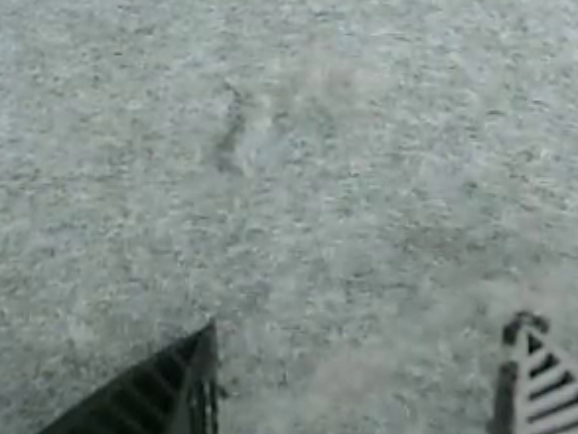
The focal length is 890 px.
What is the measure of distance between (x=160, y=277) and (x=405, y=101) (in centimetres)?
11.6

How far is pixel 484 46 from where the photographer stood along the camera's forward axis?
0.34m

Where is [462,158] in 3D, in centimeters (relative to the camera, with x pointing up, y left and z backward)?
(1.9, -5.7, -29.4)

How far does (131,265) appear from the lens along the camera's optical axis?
9.82 inches

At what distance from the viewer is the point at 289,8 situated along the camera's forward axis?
0.35m

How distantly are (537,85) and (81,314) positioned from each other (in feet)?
0.61

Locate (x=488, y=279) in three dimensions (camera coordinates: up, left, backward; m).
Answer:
(-0.018, -0.057, -0.257)

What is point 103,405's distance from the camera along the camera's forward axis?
112 millimetres

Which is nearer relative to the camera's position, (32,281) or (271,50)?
(32,281)

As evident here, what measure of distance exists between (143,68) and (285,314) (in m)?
0.12

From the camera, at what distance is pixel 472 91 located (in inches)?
12.61

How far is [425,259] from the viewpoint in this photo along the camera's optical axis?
260 millimetres

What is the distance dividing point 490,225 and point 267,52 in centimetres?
10.9

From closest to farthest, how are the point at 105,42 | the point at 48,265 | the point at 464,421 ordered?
the point at 464,421, the point at 48,265, the point at 105,42

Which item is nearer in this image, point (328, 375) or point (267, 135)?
point (328, 375)

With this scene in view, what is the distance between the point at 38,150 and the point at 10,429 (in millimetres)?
100

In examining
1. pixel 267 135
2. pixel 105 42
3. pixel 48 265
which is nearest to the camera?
pixel 48 265

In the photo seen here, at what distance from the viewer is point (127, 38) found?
32.7 centimetres

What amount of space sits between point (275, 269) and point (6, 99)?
11.5 centimetres

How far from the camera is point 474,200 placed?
0.28 meters

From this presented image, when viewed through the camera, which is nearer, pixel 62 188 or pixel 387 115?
pixel 62 188

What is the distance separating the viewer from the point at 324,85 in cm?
31.6

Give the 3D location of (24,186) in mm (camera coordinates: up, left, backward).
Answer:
(9, 80, -269)
